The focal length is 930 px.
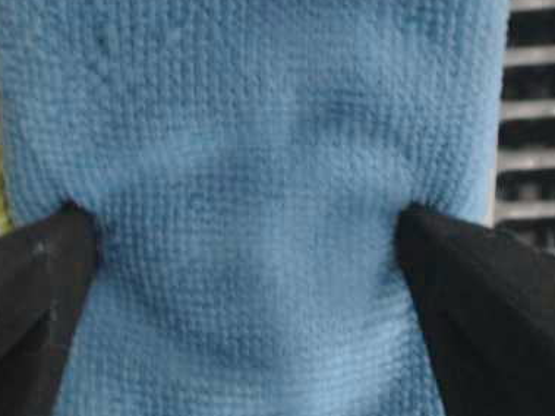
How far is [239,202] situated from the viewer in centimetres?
15.7

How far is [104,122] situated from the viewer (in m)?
0.15

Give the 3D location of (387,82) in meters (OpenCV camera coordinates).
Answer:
(0.018, -0.021, 0.155)

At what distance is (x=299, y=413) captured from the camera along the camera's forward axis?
0.539 ft

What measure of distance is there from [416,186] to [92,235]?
0.06 metres

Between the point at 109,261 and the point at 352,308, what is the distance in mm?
43

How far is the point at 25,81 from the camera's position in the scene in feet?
0.50

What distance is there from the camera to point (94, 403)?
16.2 cm

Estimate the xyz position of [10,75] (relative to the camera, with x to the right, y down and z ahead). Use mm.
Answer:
(-44, -22, 152)

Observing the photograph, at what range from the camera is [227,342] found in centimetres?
16.0

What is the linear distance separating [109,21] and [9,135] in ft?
0.08

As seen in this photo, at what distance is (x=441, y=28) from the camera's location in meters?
0.15

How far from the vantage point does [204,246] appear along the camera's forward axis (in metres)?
0.16

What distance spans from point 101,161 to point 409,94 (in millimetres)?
52

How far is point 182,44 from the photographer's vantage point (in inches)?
5.95

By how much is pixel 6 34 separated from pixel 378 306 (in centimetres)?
7.8

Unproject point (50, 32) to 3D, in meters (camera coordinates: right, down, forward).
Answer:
(-0.037, -0.028, 0.150)
